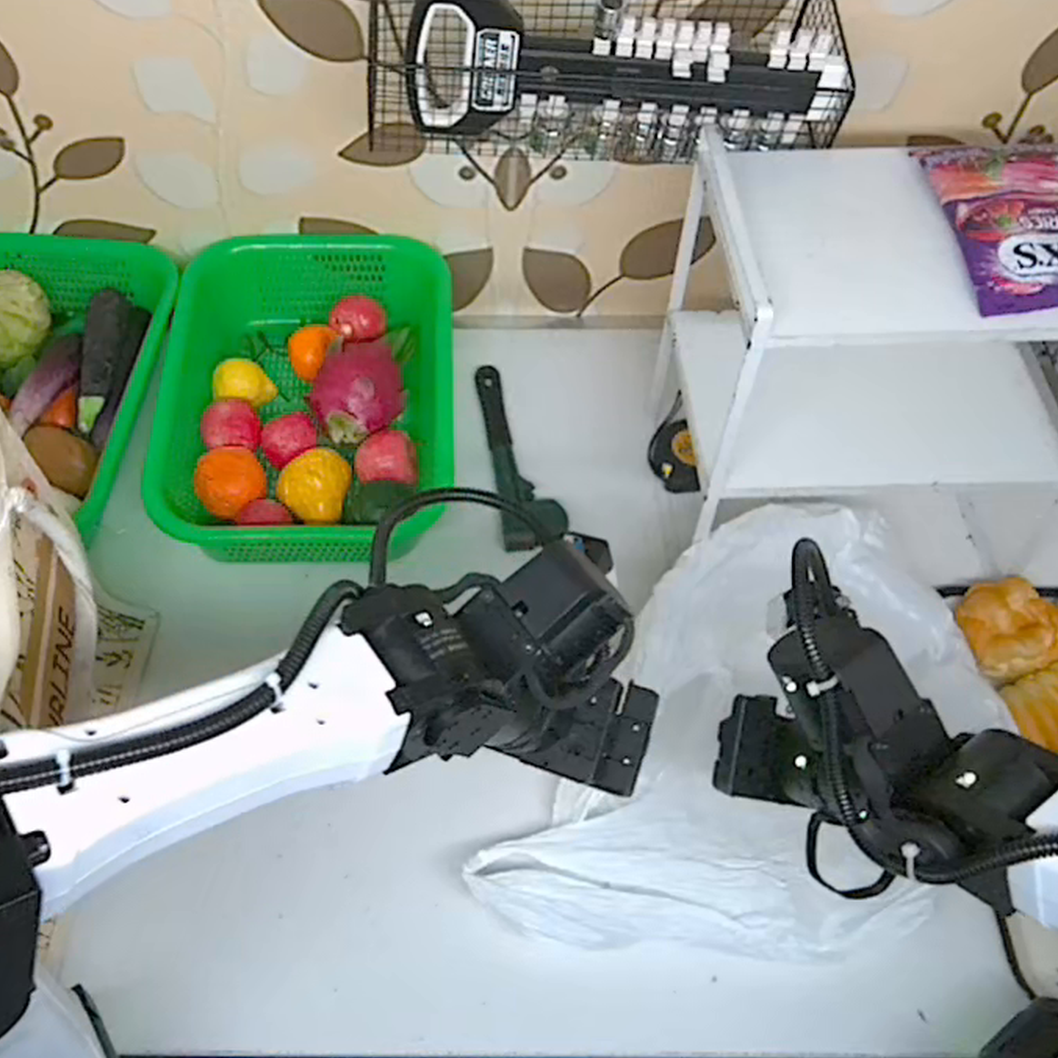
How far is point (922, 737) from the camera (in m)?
0.642
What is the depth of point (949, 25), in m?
0.989
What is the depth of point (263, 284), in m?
1.194
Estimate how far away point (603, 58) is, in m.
0.836
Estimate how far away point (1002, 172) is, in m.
0.824
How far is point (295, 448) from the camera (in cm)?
105.7
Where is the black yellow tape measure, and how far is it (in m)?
(667, 451), 1.099 m
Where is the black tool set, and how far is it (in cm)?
(471, 60), 84.9 cm
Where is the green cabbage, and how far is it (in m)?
(2, 316), 1.119 m
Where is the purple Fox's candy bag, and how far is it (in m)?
(1041, 226), 0.788 m
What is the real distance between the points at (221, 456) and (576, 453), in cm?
33.7
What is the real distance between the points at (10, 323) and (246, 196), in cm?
26.1
